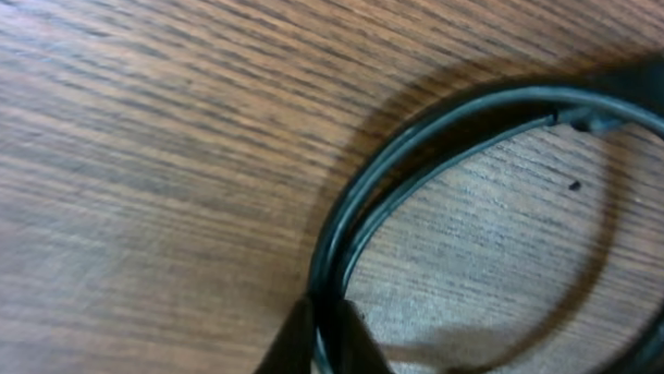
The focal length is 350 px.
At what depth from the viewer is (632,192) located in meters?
0.10

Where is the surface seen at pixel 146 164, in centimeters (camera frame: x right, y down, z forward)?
(-4.2, -0.5, 7.9)

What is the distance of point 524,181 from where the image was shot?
96 mm

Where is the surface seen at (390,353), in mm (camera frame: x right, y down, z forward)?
(18, 53, 111)

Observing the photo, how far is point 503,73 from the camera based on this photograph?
8.5cm

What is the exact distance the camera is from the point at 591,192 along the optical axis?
10.1 centimetres

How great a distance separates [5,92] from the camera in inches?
2.75

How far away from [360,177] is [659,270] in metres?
0.11

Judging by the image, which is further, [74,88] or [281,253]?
[281,253]

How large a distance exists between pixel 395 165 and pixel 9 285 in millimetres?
99

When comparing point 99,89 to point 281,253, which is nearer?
point 99,89

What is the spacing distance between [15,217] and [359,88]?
0.276ft

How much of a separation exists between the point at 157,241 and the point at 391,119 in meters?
0.06

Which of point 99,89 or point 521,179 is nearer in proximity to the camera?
point 99,89

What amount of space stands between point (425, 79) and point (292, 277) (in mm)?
61

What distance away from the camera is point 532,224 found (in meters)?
0.10

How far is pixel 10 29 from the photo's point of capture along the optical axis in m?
0.07

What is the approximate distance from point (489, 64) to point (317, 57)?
41 mm

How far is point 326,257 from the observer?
0.09m

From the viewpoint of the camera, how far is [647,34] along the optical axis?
0.284 ft

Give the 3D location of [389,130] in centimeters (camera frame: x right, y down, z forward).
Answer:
(1.4, -1.4, 8.5)
